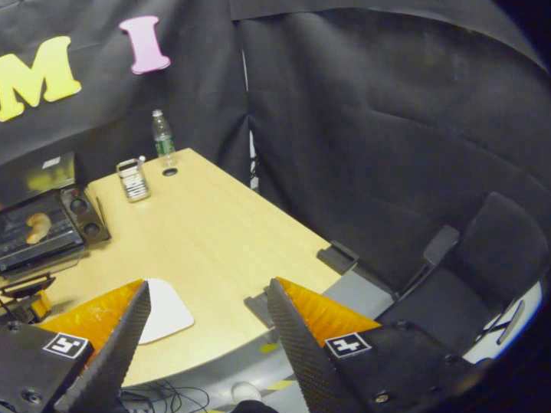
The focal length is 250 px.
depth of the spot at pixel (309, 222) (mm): 1274
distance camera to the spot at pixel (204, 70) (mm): 927
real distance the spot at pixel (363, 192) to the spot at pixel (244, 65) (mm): 887
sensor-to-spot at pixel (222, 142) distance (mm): 1180
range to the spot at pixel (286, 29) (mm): 766
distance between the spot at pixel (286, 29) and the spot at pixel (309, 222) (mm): 1041
